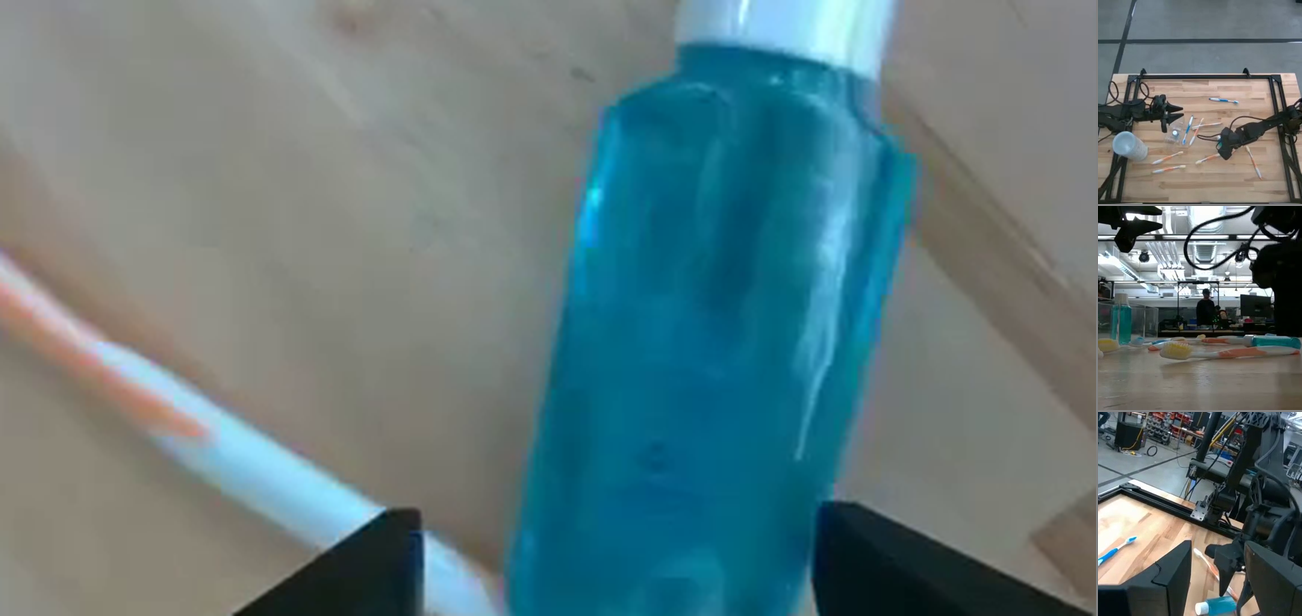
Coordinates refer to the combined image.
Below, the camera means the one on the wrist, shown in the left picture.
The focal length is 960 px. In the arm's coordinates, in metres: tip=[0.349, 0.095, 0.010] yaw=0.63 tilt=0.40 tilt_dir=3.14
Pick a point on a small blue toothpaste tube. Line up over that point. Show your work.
Small blue toothpaste tube: pixel (705, 340)
Going straight down, the gripper lands at: (637, 553)
Offset right in the image ≈ 0.007 m
Offset up in the image ≈ 0.025 m
Image right, in the arm's axes = (cos(yaw), sin(yaw)) = (cos(0.63), sin(0.63)) = (0.808, 0.589)
Image up, in the arm's axes = (-sin(yaw), cos(yaw)) = (-0.589, 0.808)
Move = offset right × image right + offset up × image up = 0.007 × (0.808, 0.589) + 0.025 × (-0.589, 0.808) = (-0.009, 0.024) m
Goal = tip + move = (0.349, 0.095) + (-0.009, 0.024) = (0.340, 0.119) m
Length of the move = √((-0.009)² + 0.024²) = 0.026 m
Lined up to begin with (within 0.02 m)? 0.026 ≥ 0.02, so no
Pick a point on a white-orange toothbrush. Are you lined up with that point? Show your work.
White-orange toothbrush: pixel (80, 358)
Going straight down, the gripper lands at: (637, 553)
Offset right in the image ≈ -0.089 m
Offset up in the image ≈ 0.019 m
Image right, in the arm's axes = (cos(yaw), sin(yaw)) = (cos(0.63), sin(0.63)) = (0.808, 0.589)
Image up, in the arm's axes = (-sin(yaw), cos(yaw)) = (-0.589, 0.808)
Move = offset right × image right + offset up × image up = -0.089 × (0.808, 0.589) + 0.019 × (-0.589, 0.808) = (-0.083, -0.037) m
Goal = tip + move = (0.349, 0.095) + (-0.083, -0.037) = (0.266, 0.058) m
Length of the move = √((-0.083)² + (-0.037)²) = 0.091 m
Lined up (within 0.02 m)? 0.091 ≥ 0.02, so no
